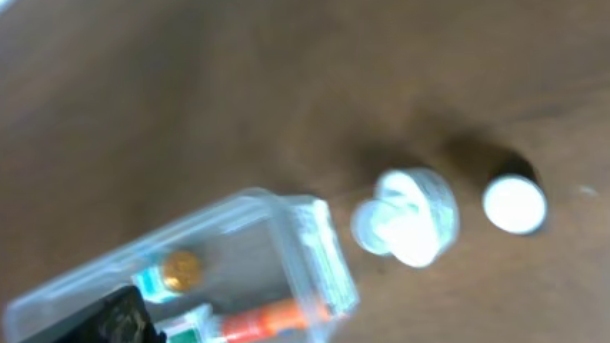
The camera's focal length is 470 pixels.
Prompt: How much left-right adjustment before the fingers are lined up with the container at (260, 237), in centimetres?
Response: 10.6 centimetres left

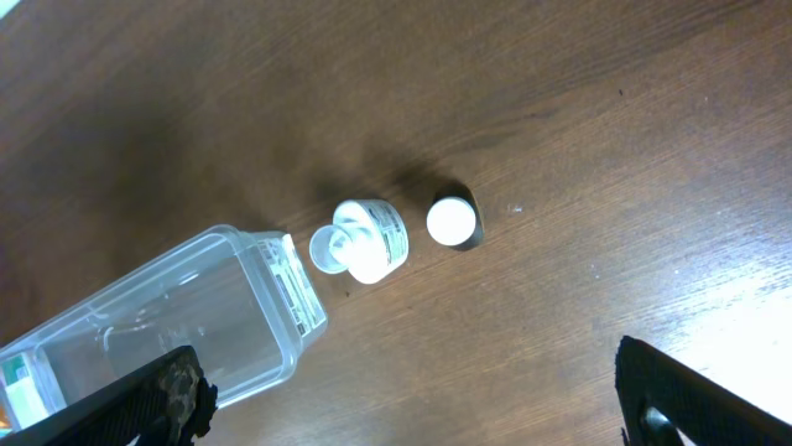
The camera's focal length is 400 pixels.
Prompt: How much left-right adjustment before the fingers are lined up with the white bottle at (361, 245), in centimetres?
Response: 2.2 centimetres left

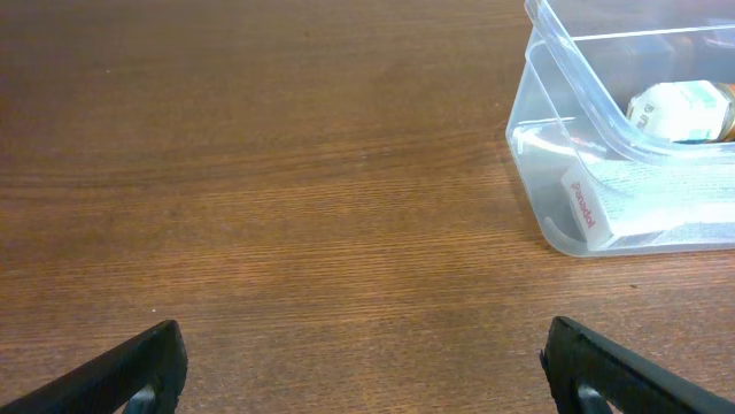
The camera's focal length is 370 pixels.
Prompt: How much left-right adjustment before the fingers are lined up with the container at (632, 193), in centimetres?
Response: 14.3 centimetres right

